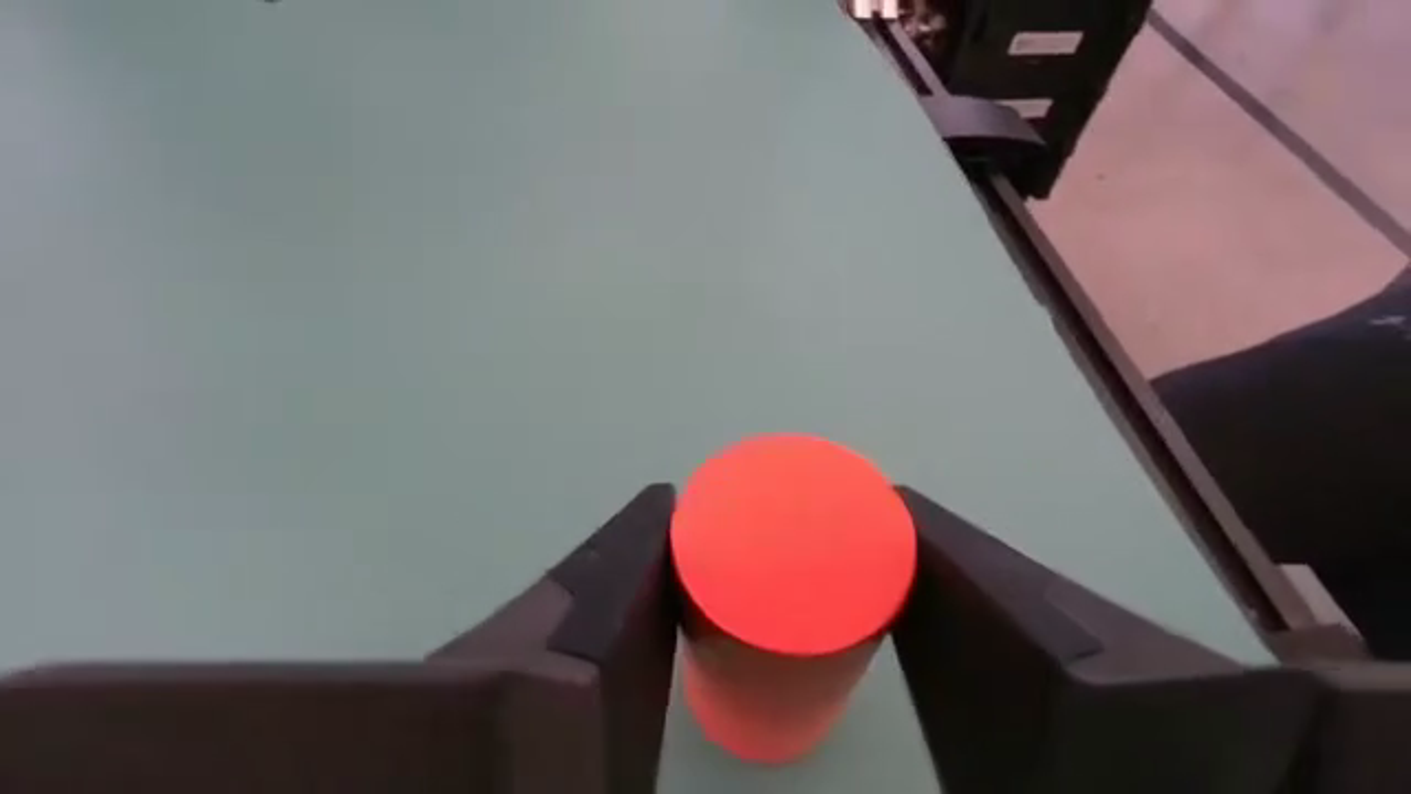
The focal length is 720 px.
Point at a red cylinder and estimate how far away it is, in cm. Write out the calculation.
Pixel: (790, 521)
Edges: (671, 534), (874, 648)
Size in pixels = √((874 - 671)² + (648 - 534)²) = 233 px
True size ≈ 2.7 cm
Distance = focal length × true size / size in pixels = 720 × 2.7 / 233 = 8.3 cm
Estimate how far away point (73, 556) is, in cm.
13.4
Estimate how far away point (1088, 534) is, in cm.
14.8
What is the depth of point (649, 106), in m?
0.237
